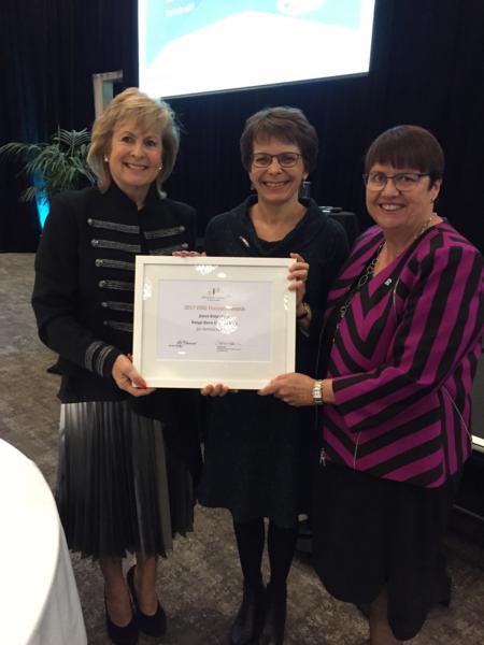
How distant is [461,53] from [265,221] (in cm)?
223

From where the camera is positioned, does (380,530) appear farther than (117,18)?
No

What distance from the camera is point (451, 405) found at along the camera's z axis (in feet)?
3.78

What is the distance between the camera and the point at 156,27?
438 centimetres

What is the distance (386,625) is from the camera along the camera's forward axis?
4.44 ft

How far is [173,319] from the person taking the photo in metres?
1.25

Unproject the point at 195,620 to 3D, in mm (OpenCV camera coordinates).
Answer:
(-162, 1036, 1739)

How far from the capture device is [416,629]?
47.9 inches

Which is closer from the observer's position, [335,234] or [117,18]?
[335,234]

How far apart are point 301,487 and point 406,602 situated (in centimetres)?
39

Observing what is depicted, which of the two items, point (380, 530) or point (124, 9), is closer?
point (380, 530)

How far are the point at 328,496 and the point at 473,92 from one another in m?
2.57

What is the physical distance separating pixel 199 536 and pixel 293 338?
1.33 metres

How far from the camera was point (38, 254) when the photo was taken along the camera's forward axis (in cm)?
132

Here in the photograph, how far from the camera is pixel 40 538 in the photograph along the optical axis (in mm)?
815

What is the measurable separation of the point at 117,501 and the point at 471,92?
2.83 metres

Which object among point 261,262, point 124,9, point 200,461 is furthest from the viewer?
point 124,9

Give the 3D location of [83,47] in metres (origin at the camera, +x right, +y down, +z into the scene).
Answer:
(-2.27, -3.93, 7.17)

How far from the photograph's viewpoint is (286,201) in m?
1.37

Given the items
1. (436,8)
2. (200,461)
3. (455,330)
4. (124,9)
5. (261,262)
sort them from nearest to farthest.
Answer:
(455,330), (261,262), (200,461), (436,8), (124,9)

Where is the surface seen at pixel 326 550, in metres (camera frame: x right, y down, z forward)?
(0.22, 0.59, 1.29)

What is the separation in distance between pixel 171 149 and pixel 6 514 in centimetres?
101

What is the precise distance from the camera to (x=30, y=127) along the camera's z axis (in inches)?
301
